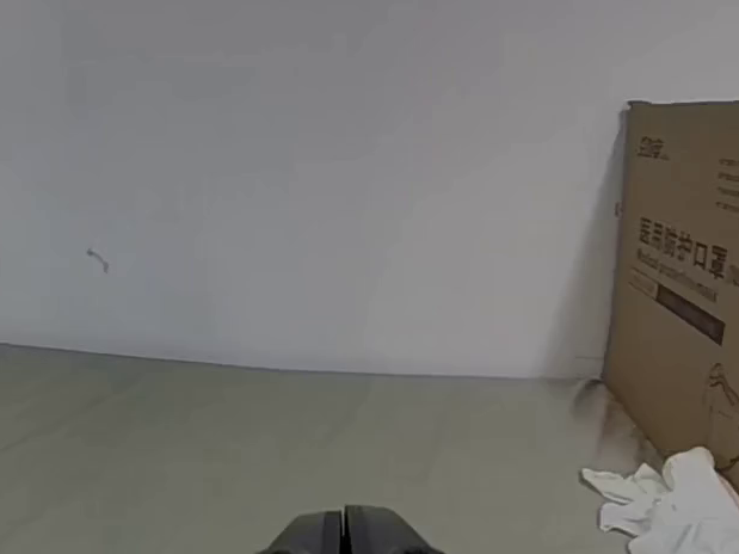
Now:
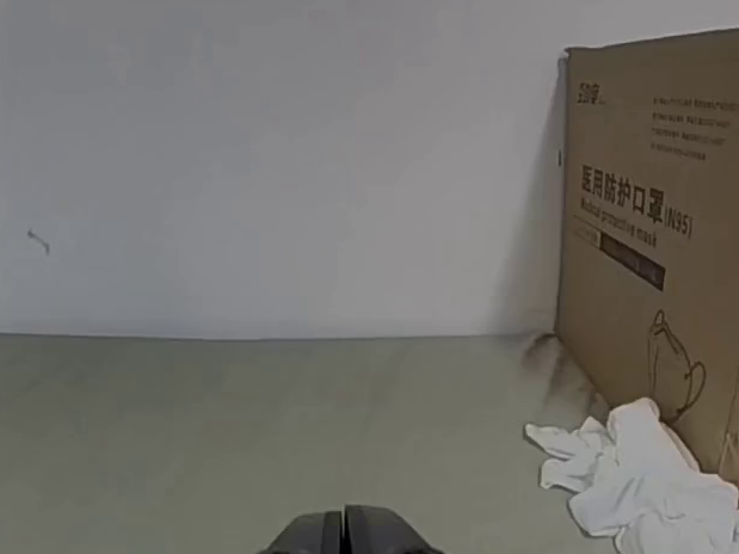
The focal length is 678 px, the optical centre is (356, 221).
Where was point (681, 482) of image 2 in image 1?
[736, 529]
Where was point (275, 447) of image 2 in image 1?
[340, 479]
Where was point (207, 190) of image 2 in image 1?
[271, 221]
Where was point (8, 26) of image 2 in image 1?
[81, 45]
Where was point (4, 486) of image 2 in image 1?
[69, 505]
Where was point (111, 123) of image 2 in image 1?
[179, 148]
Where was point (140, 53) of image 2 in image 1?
[213, 81]
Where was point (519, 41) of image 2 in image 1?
[585, 92]
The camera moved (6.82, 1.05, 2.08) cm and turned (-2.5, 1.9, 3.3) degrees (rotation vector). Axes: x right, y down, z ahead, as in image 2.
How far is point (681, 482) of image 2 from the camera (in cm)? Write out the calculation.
Match in image 1: (736, 529)
Lens distortion: too large to triangulate
Depth by eye ~ 59.2 cm
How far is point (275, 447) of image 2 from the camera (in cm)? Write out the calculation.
Match in image 1: (340, 479)
Lens distortion: too large to triangulate
Depth by eye ~ 77.9 cm
